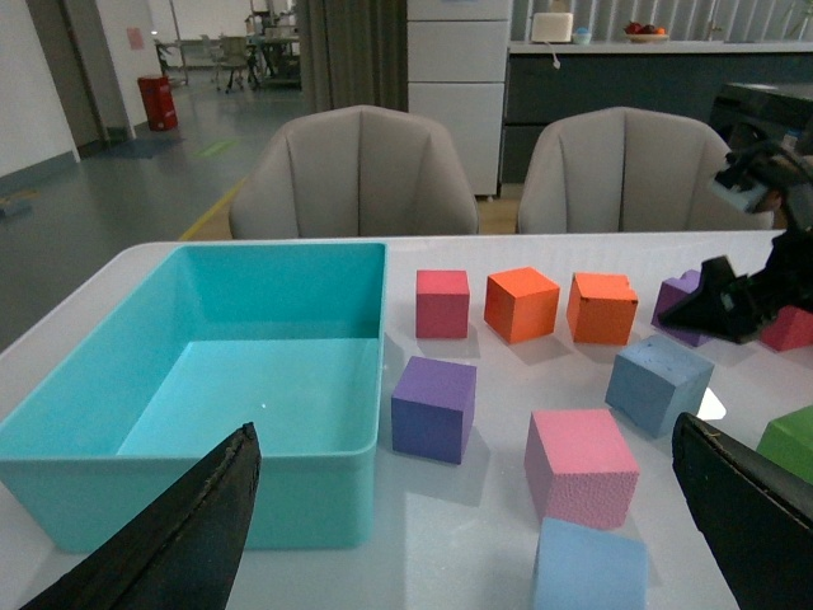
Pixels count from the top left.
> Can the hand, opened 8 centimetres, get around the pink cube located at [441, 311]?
Yes.
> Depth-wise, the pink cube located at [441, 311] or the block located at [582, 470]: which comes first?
The block, it seems.
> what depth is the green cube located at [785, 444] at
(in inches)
About 14.3 inches from the camera.
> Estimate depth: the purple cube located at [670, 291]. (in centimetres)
56.5 centimetres or so.
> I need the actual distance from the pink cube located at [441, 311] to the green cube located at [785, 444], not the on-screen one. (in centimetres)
Just about 32.4 centimetres.
